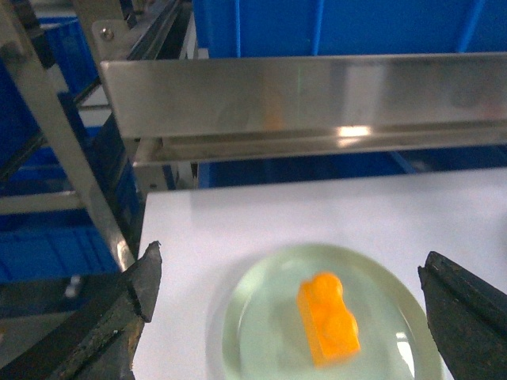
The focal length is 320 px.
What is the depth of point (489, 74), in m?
0.309
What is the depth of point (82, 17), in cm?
33.6
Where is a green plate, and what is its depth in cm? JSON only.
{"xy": [261, 317], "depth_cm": 29.0}
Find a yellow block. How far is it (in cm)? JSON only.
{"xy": [329, 319], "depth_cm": 24.3}
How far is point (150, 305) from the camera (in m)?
0.094
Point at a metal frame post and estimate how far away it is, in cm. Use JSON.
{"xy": [64, 158], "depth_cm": 43.9}
